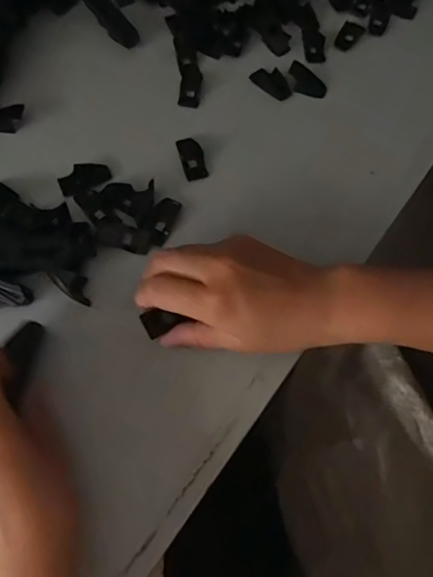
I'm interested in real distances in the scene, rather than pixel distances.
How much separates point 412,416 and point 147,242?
0.249 m

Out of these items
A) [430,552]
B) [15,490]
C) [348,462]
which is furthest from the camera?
[348,462]

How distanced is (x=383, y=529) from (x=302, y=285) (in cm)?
24.2

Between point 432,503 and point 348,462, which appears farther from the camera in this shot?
point 348,462

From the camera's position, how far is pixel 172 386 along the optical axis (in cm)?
35.5

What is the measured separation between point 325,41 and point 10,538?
47.9 cm

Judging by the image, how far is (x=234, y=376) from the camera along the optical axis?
36.0 centimetres

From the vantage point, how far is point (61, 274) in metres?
0.349

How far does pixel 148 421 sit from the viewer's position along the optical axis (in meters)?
0.342

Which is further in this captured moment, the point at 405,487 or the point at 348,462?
the point at 348,462

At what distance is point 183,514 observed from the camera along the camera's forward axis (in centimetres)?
31.6

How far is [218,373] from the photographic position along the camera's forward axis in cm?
36.1

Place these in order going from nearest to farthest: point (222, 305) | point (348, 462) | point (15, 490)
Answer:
1. point (15, 490)
2. point (222, 305)
3. point (348, 462)

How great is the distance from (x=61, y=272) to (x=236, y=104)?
22.1 centimetres

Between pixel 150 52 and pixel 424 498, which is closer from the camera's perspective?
pixel 424 498

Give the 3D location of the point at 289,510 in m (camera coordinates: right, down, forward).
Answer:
(0.073, 0.223, 0.544)

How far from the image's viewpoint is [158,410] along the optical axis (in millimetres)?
347

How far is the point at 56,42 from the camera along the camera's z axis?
1.465ft

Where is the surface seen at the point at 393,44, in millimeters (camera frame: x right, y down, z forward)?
(180, -250, 507)

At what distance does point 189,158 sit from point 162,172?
0.026 meters

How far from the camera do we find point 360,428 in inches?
19.11

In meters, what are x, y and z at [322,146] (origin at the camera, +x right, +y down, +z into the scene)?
(0.092, -0.127, 0.444)

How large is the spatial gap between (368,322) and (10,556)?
237 millimetres
